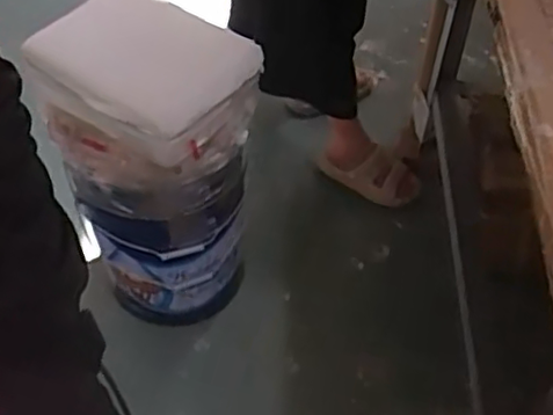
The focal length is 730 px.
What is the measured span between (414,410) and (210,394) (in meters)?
0.37

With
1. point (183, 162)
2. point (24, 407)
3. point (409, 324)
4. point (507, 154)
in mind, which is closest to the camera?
point (24, 407)

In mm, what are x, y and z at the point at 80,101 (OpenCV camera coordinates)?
(-264, -144, 999)

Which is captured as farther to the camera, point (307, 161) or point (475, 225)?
point (307, 161)

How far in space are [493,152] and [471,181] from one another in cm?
6.3

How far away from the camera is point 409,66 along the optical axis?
167.7cm

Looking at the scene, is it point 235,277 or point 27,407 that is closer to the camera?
point 27,407

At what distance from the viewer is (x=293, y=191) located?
1.54 m

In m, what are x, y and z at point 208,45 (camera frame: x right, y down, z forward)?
(-0.097, -0.231, 1.038)

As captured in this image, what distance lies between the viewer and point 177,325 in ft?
4.52

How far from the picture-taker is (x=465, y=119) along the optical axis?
140.7 cm

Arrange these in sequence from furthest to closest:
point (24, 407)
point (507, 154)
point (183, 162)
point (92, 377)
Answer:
point (507, 154) → point (183, 162) → point (92, 377) → point (24, 407)

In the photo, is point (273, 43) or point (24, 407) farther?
point (273, 43)

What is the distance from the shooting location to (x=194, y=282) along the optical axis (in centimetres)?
127.0

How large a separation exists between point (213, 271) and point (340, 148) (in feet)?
1.28

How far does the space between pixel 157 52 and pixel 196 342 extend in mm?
594

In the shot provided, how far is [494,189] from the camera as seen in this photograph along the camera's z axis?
1241mm

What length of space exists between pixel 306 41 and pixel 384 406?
0.68m

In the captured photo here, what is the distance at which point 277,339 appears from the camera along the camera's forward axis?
4.559 ft

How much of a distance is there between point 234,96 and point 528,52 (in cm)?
46.6

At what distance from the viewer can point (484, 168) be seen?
1.24 metres

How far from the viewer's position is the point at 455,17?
4.125 feet

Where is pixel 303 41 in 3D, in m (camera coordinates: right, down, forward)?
(0.051, -0.315, 1.365)
